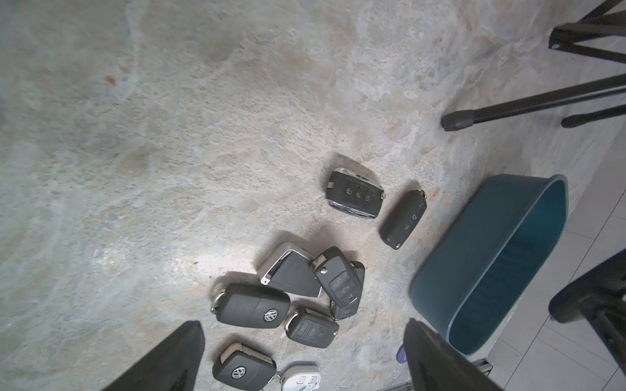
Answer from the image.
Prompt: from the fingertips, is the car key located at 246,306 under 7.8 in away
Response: yes

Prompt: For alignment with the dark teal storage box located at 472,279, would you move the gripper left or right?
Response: Right, as far as I can tell.

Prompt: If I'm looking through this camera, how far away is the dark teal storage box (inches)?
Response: Looks like 10 in.

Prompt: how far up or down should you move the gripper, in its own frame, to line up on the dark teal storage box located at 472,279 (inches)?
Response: It's 4 in down.

